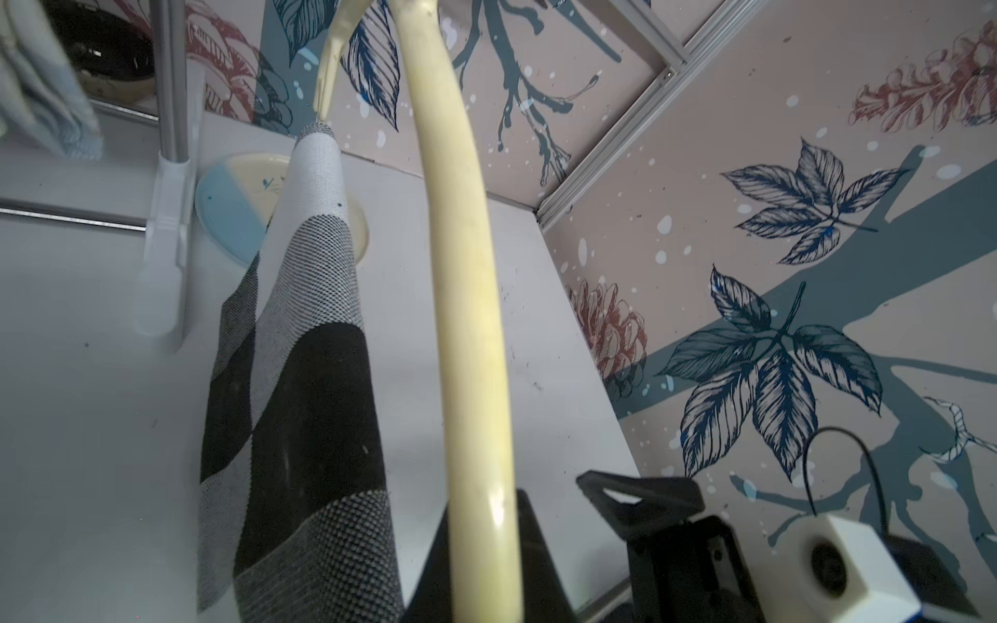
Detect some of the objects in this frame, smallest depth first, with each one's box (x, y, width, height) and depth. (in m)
- metal drying rack: [0, 0, 205, 352]; 0.313 m
- blue and cream plate: [194, 153, 175, 113]; 0.445 m

